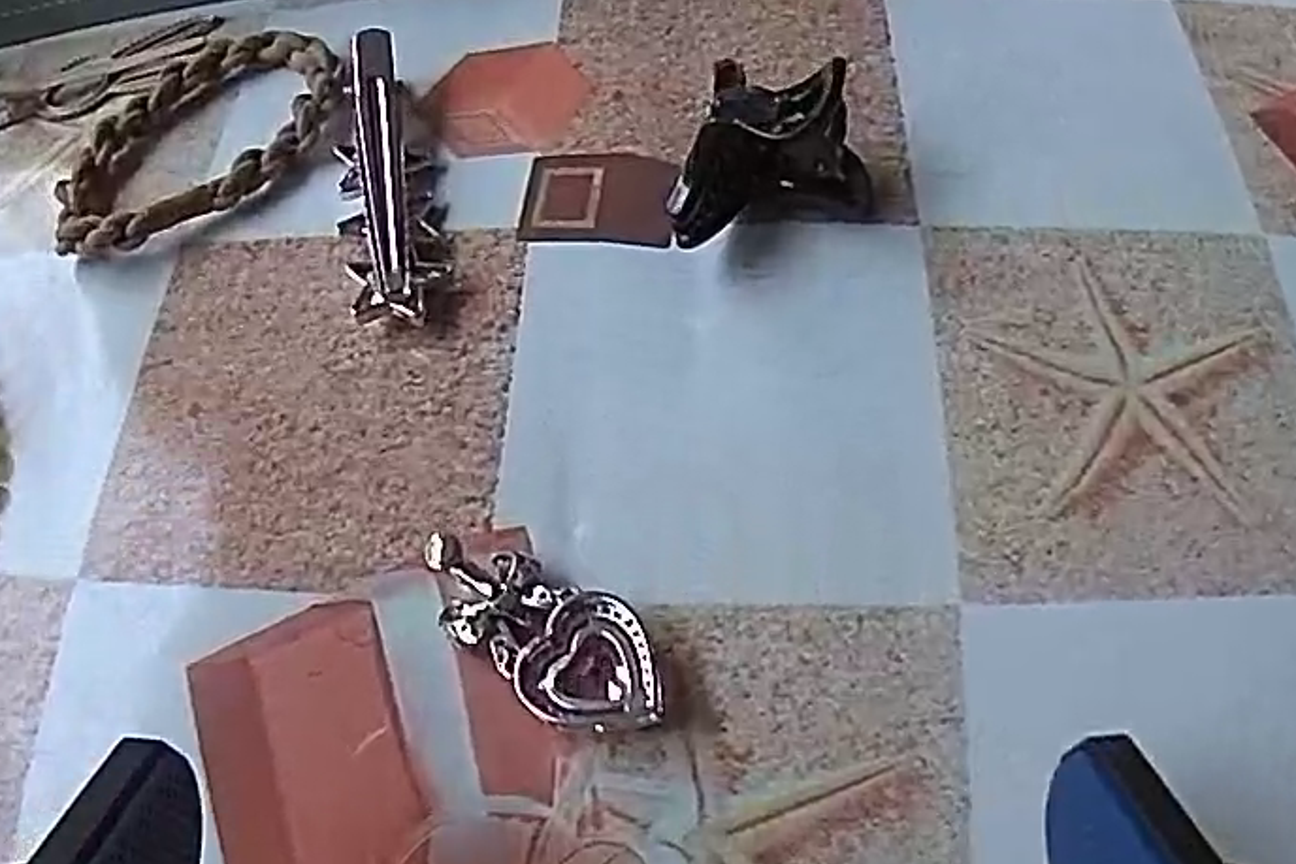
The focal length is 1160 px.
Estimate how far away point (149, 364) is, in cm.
18.3
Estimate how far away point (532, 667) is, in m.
0.14
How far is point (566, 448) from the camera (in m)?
0.17
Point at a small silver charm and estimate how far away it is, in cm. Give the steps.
Pixel: (581, 665)
Endpoints: (517, 692), (564, 588)
Apparent span = sqrt((564 - 517)**2 + (692 - 588)**2) = 114 px
Physical span ~ 1.5 cm
Depth = focal length * physical span / apparent span = 1160 * 1.5 / 114 = 15.3 cm
